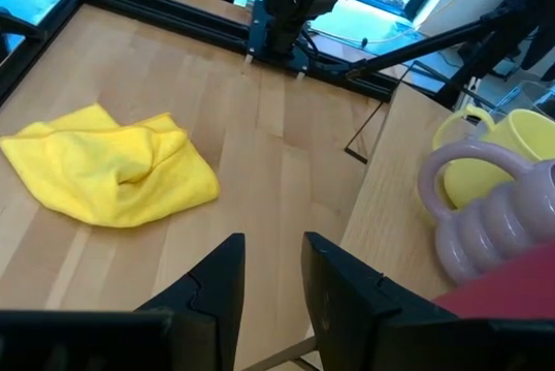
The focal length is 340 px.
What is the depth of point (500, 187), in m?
0.254
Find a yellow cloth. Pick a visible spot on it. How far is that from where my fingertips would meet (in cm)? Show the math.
Where the fingertips would meet: at (274, 246), depth ≈ 11.0 cm
Yellow cloth: at (110, 174), depth ≈ 34.7 cm
Ahead = object depth - fingertip depth = 34.7 - 11.0 = 23.7 cm
Right of the fingertips ≈ -14.8 cm
Down from the fingertips ≈ -3.4 cm
Distance = √(ahead² + right² + down²) = √(23.7² + (-14.8)² + (-3.4)²) = 28.1 cm
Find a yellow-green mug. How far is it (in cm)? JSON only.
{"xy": [544, 132], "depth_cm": 31.6}
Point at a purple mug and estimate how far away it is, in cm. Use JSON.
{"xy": [510, 220], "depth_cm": 23.5}
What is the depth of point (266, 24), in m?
0.666
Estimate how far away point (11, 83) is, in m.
0.438
